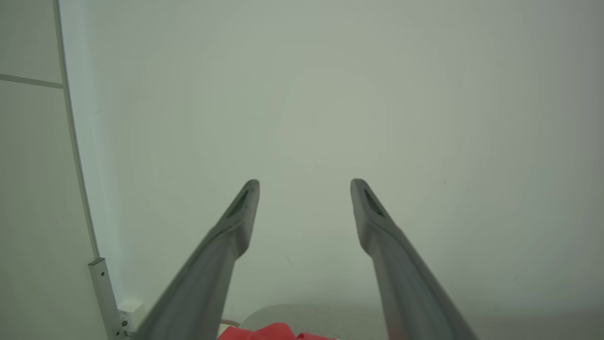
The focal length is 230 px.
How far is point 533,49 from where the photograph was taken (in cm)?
43.6

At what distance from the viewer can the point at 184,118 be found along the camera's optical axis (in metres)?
0.605

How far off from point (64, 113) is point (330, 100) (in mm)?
707

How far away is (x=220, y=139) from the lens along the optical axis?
593 mm

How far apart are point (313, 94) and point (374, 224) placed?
1.614 feet

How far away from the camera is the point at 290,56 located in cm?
53.6

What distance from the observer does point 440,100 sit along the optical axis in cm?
48.4

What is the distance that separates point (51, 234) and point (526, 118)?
1161 mm

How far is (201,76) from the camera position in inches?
23.08

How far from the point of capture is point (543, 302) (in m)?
0.472

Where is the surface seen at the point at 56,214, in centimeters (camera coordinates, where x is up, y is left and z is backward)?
(-13.6, 64.4, -58.1)

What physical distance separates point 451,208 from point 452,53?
0.332 meters

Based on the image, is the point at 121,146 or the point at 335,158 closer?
the point at 335,158

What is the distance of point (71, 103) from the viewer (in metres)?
0.592

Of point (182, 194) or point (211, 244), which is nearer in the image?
point (211, 244)

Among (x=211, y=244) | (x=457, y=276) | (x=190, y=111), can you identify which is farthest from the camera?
(x=190, y=111)

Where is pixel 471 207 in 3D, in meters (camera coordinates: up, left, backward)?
(-0.096, -0.377, -0.491)

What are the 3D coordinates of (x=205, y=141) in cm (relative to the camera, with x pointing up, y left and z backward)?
(5.6, 24.5, -60.1)

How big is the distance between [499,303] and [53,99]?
1197 mm

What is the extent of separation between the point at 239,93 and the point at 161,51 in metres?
0.249

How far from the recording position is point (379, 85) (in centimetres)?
50.5

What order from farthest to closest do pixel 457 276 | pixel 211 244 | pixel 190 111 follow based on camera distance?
pixel 190 111, pixel 457 276, pixel 211 244
